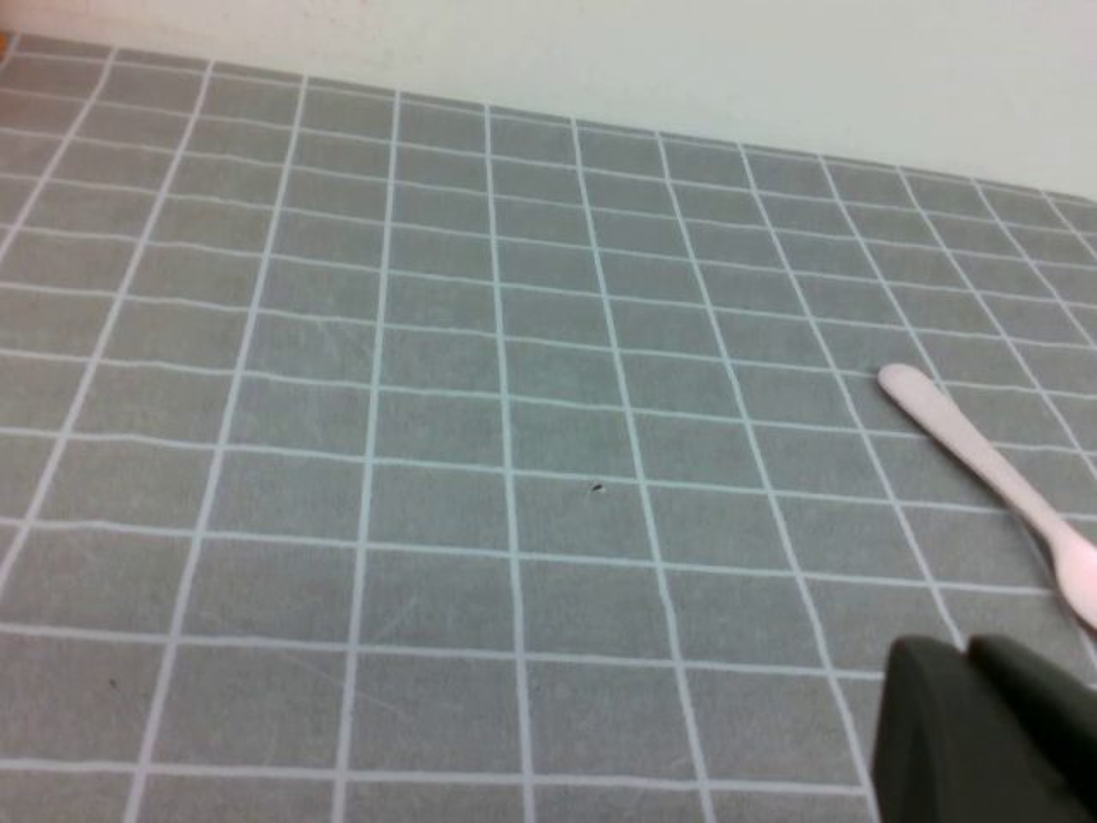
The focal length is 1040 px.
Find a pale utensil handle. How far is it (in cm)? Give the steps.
Location: (909, 386)
Edge pixels: (887, 367), (1062, 532)
Apparent span = sqrt((1062 - 887)**2 + (532 - 367)**2) = 241 px
Real span ~ 9.7 cm
Depth = focal length * real span / apparent span = 1040 * 9.7 / 241 = 41.9 cm
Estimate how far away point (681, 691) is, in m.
0.309
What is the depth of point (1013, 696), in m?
0.099
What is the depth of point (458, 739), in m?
0.284
